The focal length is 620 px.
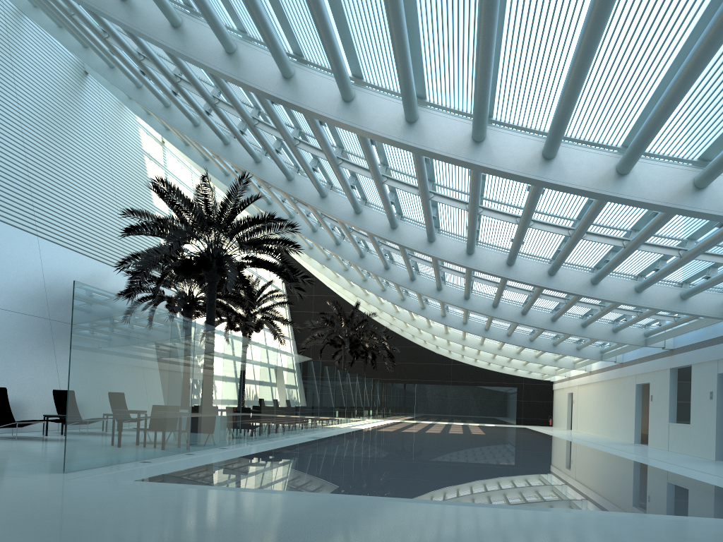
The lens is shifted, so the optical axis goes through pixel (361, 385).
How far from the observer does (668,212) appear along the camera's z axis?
806cm

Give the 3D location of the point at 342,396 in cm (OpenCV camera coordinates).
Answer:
(-88, 49, 2803)

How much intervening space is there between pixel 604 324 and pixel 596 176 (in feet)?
41.2

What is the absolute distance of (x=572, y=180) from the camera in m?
8.05

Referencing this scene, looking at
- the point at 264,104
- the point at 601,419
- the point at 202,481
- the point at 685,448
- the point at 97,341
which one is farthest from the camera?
the point at 601,419

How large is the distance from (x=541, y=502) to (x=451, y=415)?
36.0 metres

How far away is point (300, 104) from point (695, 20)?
31.4 m

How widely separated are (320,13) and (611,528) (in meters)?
6.17

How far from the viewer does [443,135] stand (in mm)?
8333

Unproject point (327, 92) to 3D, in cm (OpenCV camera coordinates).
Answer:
(-47, -411, 861)

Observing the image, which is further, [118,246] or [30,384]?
[118,246]

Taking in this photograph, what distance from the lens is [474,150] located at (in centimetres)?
827

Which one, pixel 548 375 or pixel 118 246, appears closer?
pixel 118 246

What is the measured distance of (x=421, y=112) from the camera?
8394 mm

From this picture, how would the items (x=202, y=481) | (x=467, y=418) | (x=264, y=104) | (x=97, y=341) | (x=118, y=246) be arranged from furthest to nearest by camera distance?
(x=467, y=418), (x=118, y=246), (x=264, y=104), (x=97, y=341), (x=202, y=481)

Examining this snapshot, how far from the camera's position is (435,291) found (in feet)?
67.3

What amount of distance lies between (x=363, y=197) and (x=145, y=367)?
702 cm

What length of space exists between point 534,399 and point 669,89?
129ft

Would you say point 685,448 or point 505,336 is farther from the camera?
point 505,336

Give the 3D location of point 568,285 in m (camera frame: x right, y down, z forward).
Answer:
(4.70, -2.27, 13.97)

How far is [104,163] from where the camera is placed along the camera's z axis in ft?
75.3

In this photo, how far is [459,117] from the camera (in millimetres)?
8412

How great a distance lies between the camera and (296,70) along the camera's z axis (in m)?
8.69
